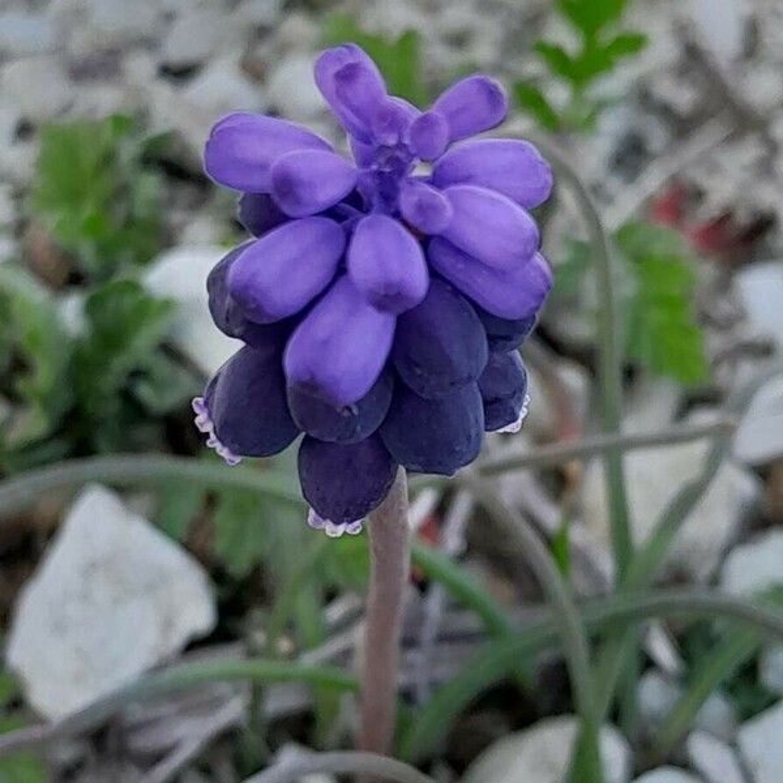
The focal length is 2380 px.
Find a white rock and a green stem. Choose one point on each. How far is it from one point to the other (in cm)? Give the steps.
White rock: pixel (103, 606), depth ≈ 17.5 cm
Green stem: pixel (606, 362), depth ≈ 16.7 cm
Offset across the image ≈ 4.0 cm
Depth offset = 17.5 - 16.7 = 0.8 cm
Total distance = √(offset across the image² + depth offset²) = √(4.0² + 0.8²) = 4.1 cm
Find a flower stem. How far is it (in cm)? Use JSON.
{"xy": [384, 615], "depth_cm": 14.3}
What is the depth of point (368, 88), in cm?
12.0
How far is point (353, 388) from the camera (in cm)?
11.6
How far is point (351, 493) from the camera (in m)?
0.124
